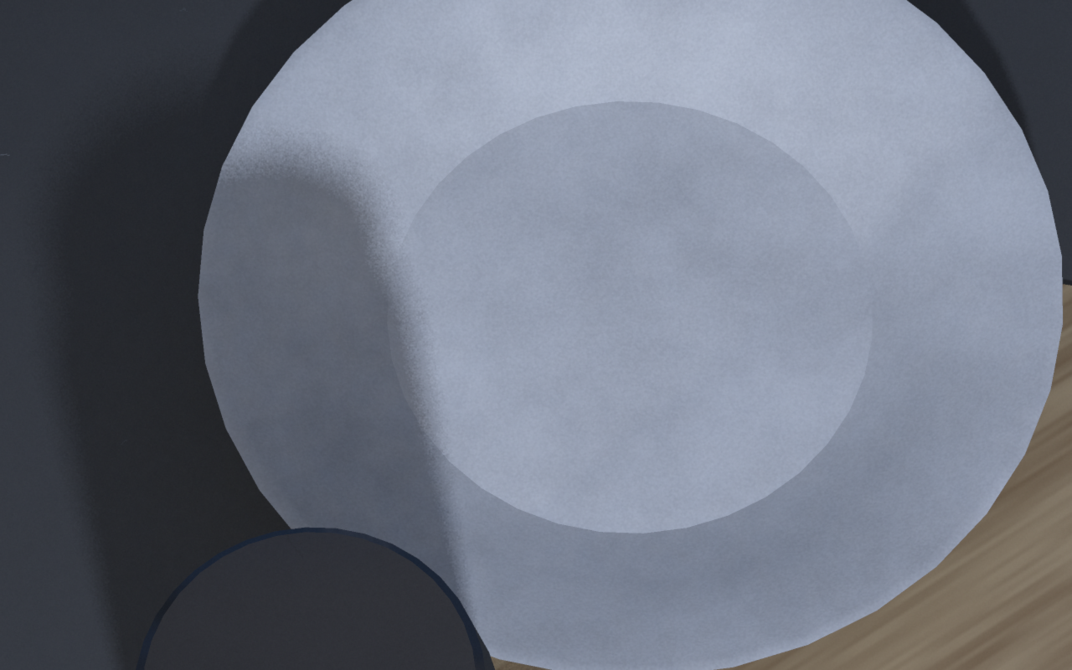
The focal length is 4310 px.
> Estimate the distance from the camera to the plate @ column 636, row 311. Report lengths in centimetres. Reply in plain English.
Estimated at 104.3cm.
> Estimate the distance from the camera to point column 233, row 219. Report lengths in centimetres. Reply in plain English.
Estimated at 103.7cm.
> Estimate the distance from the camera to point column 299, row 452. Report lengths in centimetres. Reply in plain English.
Estimated at 101.2cm.
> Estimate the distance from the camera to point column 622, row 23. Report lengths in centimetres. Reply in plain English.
Estimated at 107.1cm.
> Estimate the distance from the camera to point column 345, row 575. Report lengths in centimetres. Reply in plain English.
Estimated at 88.5cm.
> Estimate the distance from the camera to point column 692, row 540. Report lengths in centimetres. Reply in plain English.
Estimated at 101.4cm.
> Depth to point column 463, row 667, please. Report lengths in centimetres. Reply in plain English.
It's 87.5cm away.
